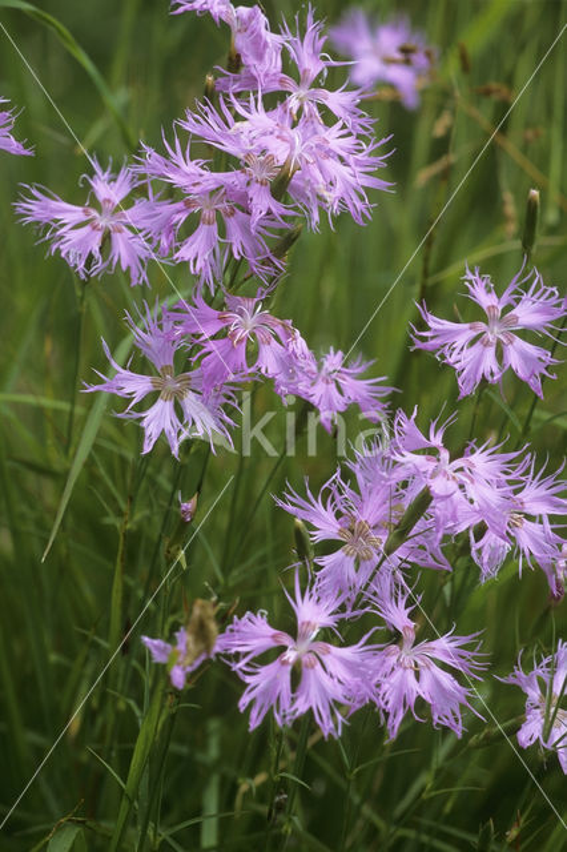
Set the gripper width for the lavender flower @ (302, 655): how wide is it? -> About 40 millimetres, judging by the image.
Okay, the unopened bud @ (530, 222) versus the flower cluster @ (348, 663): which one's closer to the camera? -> The nearer one is the flower cluster.
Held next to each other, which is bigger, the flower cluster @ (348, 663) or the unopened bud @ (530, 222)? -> The flower cluster, I'd say.
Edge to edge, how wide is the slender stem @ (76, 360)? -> I'd say 2 millimetres.
